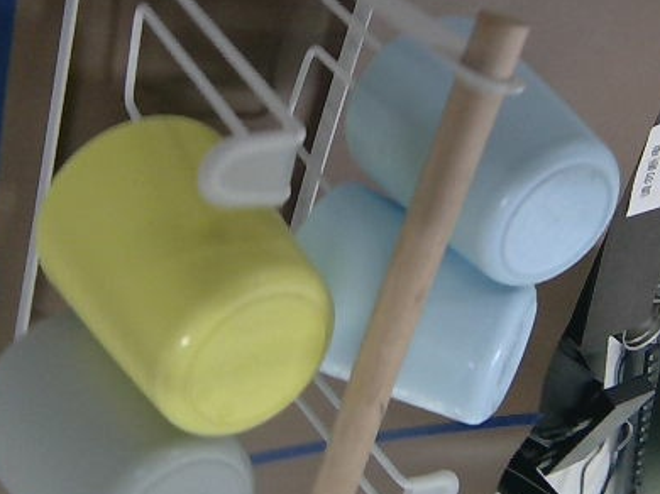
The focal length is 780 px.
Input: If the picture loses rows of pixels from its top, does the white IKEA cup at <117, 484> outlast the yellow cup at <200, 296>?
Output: Yes.
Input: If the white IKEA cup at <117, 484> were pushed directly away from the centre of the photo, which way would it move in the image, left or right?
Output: Left.
